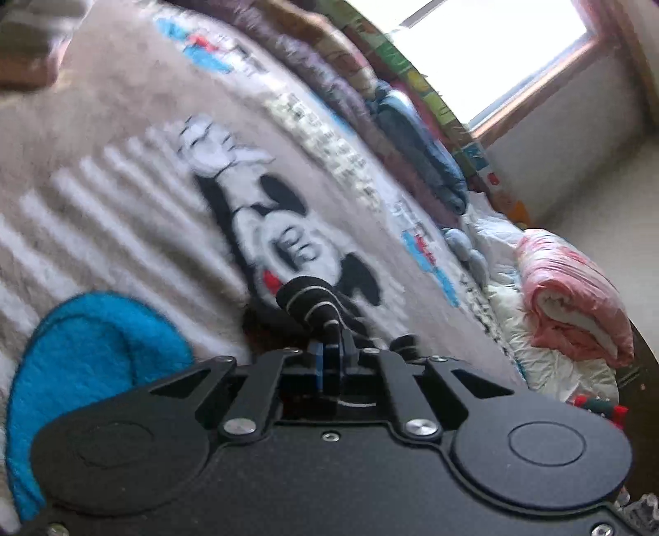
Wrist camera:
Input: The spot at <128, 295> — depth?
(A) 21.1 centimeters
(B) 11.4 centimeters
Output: (B)
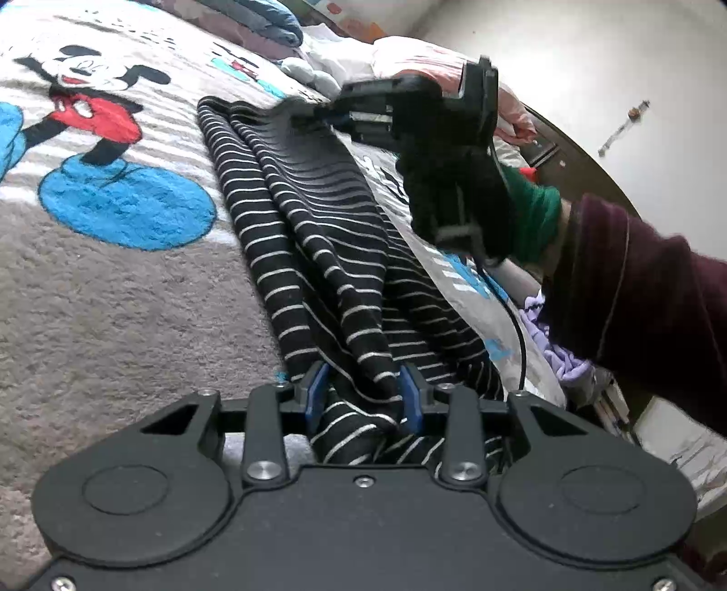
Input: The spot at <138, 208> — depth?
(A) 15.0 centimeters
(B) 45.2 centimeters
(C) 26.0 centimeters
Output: (A)
